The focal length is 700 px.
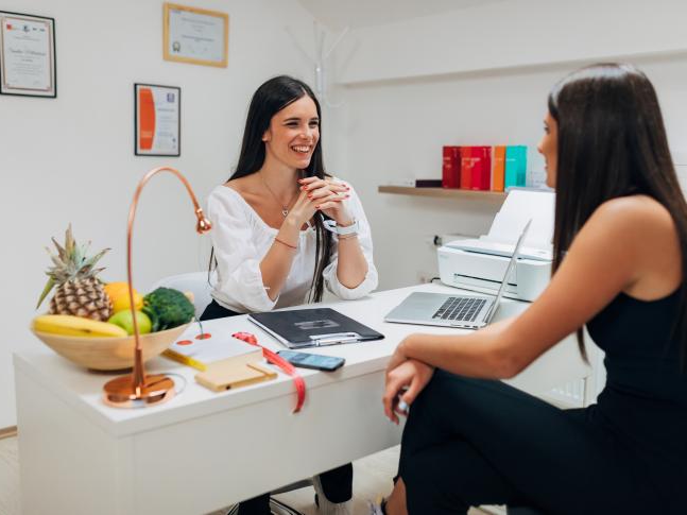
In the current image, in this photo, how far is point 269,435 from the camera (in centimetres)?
134

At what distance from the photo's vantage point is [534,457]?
127 cm

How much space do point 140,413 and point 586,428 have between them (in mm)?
793

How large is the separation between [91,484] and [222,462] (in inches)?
9.0

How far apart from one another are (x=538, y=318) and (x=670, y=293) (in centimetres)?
22

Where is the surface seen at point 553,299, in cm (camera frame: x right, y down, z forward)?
(36, 7, 120)

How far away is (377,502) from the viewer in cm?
164

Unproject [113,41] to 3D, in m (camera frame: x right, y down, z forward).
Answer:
(-1.03, -0.96, 3.11)

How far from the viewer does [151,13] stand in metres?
3.23

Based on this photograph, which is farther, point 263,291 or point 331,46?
point 331,46

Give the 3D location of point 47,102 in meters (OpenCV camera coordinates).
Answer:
(-1.25, -0.65, 2.94)

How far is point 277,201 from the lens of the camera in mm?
2308

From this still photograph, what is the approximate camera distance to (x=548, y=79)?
10.3 ft

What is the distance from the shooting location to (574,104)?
1260mm

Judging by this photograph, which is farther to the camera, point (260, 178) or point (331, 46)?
point (331, 46)

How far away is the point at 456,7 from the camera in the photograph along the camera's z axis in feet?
11.0

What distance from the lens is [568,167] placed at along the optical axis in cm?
127

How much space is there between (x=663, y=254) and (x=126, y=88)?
2641 mm

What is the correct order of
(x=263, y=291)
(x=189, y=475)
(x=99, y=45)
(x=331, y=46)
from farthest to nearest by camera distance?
(x=331, y=46) → (x=99, y=45) → (x=263, y=291) → (x=189, y=475)

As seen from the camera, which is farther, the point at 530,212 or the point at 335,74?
the point at 335,74

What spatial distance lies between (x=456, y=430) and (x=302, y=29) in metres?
3.01

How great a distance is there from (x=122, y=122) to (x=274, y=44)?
3.27 feet

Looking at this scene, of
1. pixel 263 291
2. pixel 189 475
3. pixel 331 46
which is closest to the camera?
pixel 189 475
